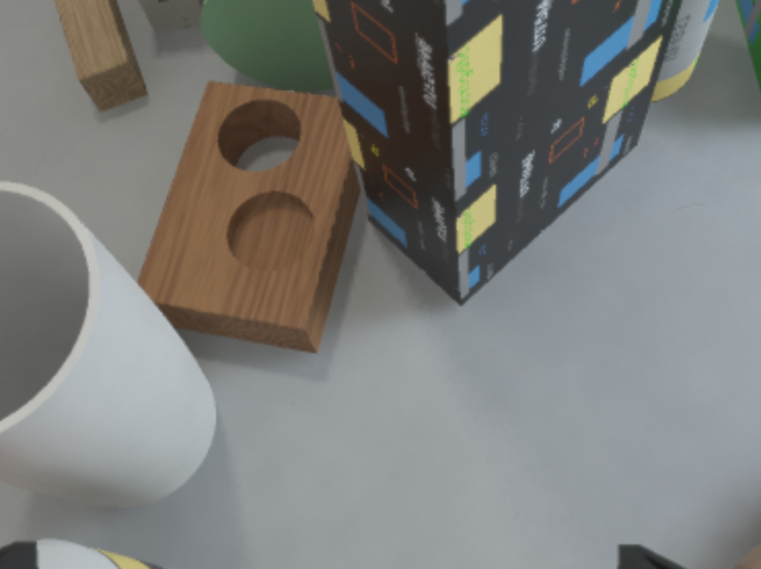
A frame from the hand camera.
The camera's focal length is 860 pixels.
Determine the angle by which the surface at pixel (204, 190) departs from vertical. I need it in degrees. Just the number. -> 90
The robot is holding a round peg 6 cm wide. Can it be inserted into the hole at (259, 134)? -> no
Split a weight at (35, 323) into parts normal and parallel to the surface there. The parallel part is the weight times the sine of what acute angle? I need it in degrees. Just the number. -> 87
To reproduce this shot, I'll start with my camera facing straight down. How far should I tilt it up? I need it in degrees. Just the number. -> 24
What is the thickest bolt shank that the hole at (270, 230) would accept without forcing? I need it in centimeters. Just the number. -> 4
